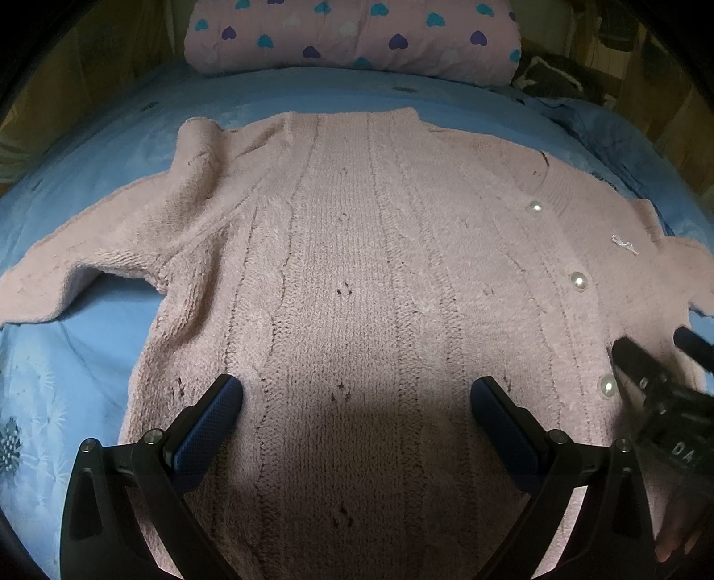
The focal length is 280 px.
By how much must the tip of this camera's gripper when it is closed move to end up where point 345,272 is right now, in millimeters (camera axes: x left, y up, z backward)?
(5, 48, -2)

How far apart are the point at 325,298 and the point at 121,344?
10.9 cm

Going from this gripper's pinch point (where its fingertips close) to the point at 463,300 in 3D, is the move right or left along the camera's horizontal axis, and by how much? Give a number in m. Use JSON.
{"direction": "right", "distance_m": 0.051}

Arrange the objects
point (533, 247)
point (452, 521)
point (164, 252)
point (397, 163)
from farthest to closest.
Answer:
point (397, 163) → point (533, 247) → point (164, 252) → point (452, 521)

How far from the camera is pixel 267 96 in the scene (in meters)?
0.318

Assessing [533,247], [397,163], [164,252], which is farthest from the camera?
[397,163]

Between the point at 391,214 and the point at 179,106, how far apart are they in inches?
19.16

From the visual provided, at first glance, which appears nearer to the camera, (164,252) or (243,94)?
(164,252)

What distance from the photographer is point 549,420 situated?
9.4cm

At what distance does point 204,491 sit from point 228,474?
0.045 ft

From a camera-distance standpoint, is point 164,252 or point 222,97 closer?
point 164,252

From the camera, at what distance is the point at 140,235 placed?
11.2 cm

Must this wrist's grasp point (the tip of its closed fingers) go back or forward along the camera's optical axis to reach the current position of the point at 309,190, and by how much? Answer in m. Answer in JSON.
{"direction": "forward", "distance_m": 0.035}

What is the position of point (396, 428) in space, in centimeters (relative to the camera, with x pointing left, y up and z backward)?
(-1.5, -4.8, -9.5)

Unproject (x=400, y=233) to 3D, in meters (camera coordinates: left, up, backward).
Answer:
(-0.024, 0.036, -0.149)

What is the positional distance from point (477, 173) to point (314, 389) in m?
0.201

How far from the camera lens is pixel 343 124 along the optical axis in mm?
223

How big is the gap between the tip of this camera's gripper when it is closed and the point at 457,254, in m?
0.082

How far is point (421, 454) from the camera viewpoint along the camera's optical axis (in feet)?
0.294

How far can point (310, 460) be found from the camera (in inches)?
3.43

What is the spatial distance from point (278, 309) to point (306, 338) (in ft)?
0.063

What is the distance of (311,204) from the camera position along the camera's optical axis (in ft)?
0.518

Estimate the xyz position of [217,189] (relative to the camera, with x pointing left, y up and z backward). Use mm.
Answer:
(96, 75, -163)

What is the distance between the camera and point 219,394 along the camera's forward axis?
0.085 meters

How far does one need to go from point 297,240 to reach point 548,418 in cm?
15.2

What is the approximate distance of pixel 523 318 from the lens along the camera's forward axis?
0.122 meters
